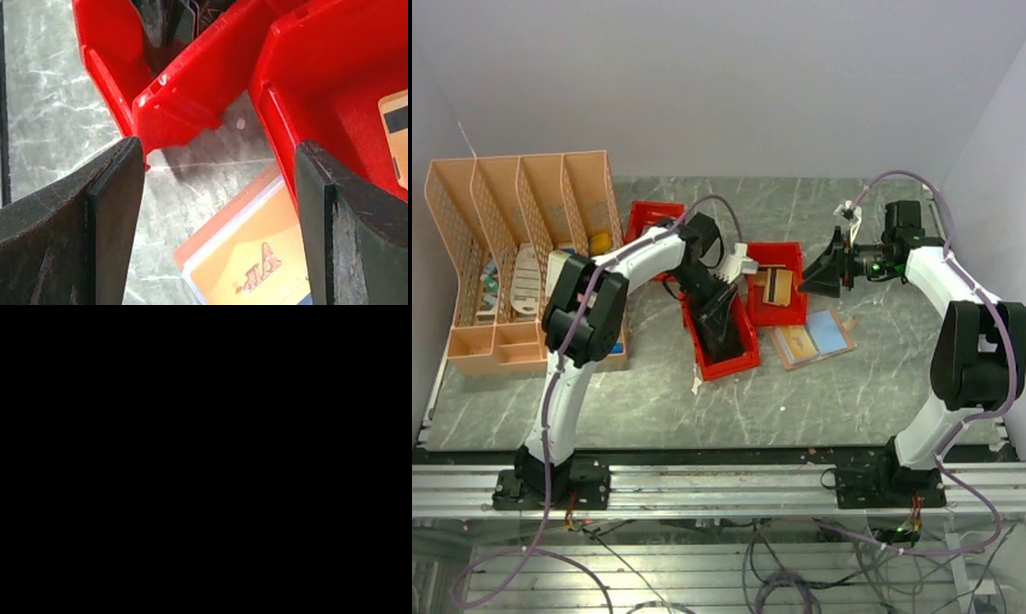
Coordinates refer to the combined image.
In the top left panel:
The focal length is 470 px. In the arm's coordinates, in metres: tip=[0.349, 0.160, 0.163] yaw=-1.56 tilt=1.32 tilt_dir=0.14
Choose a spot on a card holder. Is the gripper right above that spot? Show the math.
Card holder: pixel (257, 267)
Going straight down, the gripper lands at: (347, 212)
Gap right in the picture: about -0.050 m
Gap up in the picture: about -0.029 m
Picture right, in the arm's axes = (cos(yaw), sin(yaw)) = (cos(-1.56), sin(-1.56)) = (0.011, -1.000)
Picture up, in the arm's axes = (-sin(yaw), cos(yaw)) = (1.000, 0.011)
Move = gap right * picture right + gap up * picture up = -0.050 * (0.011, -1.000) + (-0.029) * (1.000, 0.011) = (-0.030, 0.050) m
Goal = tip + move = (0.349, 0.160) + (-0.030, 0.050) = (0.319, 0.210) m
Distance to move = sqrt((-0.030)^2 + 0.050^2) = 0.058 m
Lined up (within 0.02 m)? 0.058 >= 0.02, so no
